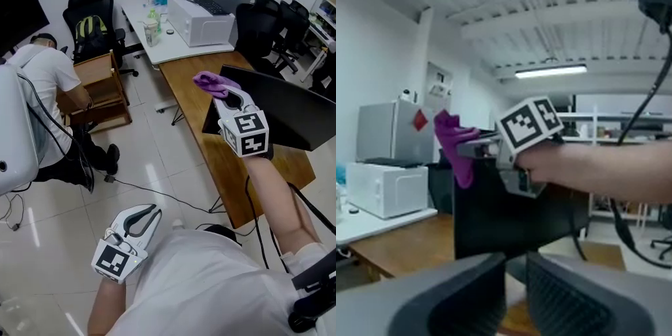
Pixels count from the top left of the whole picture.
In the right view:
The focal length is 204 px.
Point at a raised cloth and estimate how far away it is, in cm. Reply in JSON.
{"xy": [453, 143], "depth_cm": 38.5}
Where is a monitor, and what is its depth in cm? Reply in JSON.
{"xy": [493, 217], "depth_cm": 49.2}
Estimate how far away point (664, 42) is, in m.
2.236
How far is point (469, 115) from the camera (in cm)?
322.4
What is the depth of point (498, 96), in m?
4.134
